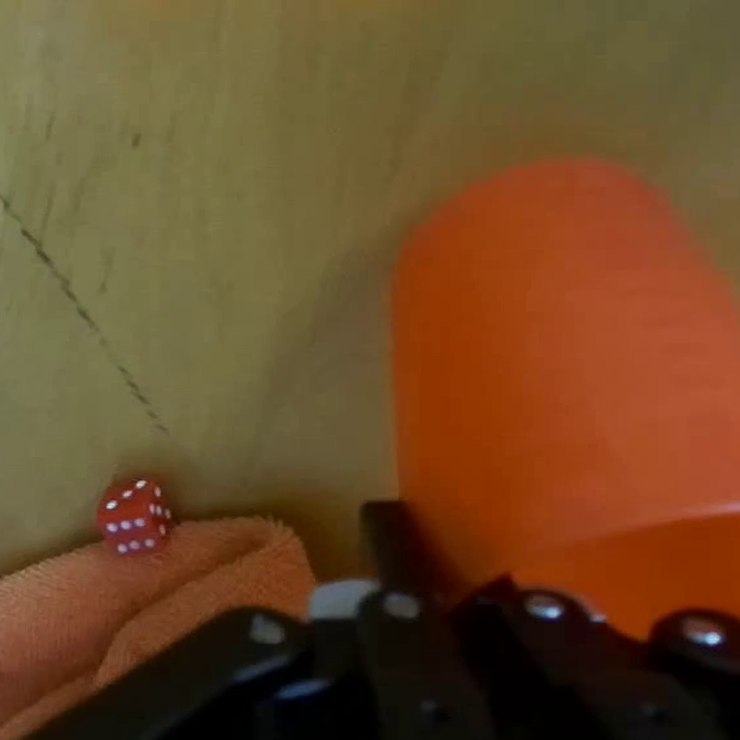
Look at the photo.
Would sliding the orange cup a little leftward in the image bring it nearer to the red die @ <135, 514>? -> yes
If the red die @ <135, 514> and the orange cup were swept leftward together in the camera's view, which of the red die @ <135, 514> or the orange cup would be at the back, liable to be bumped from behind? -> the orange cup
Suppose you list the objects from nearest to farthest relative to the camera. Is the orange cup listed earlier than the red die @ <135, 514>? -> yes
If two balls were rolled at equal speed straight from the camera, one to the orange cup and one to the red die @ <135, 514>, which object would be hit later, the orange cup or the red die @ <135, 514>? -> the red die
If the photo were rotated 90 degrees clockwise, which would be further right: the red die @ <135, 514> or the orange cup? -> the orange cup
